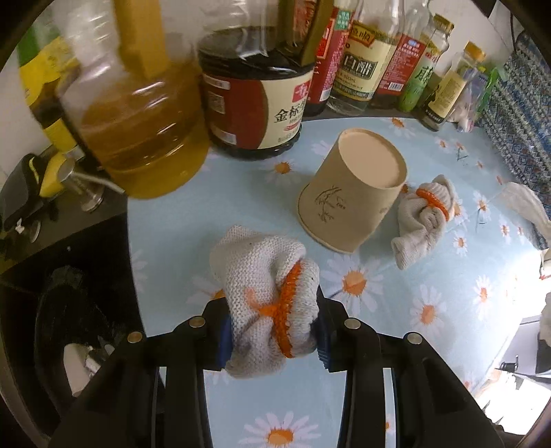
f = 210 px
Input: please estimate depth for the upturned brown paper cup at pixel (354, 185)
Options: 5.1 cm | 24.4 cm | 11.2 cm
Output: 11.2 cm
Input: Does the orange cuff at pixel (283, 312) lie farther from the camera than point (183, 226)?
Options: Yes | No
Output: No
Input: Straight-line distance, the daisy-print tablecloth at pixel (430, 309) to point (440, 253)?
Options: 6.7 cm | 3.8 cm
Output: 6.7 cm
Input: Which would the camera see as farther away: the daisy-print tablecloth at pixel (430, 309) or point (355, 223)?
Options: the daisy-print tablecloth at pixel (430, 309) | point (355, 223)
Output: the daisy-print tablecloth at pixel (430, 309)
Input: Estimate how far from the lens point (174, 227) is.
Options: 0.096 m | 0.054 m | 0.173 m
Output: 0.173 m
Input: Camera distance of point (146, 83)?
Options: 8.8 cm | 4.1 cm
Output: 8.8 cm
